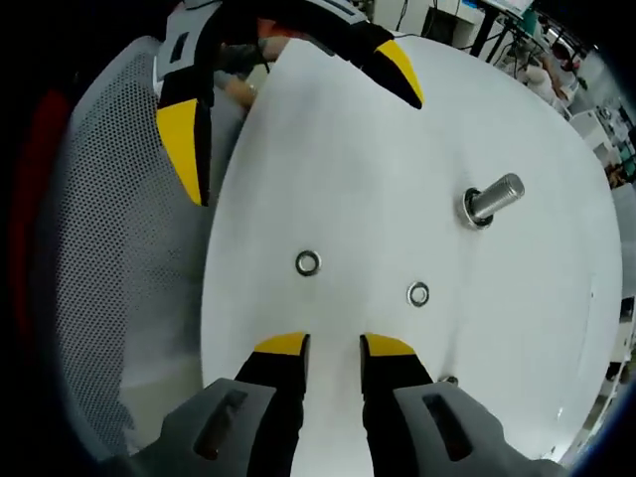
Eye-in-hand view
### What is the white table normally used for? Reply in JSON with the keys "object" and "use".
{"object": "white table", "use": "holding items on a flat surface while people or robots work with them"}

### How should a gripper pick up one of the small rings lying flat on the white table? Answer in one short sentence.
Close the fingertips gently on its outer edge, keeping them low to the table without pressing into it.

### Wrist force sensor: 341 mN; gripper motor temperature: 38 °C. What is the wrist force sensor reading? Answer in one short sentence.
The wrist force sensor reads 341 mN.

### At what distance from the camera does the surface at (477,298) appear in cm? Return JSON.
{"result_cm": 14.3}

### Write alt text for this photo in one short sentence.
Grippers with yellow and black fingertips reach over a white table holding a metal pin and small rings.

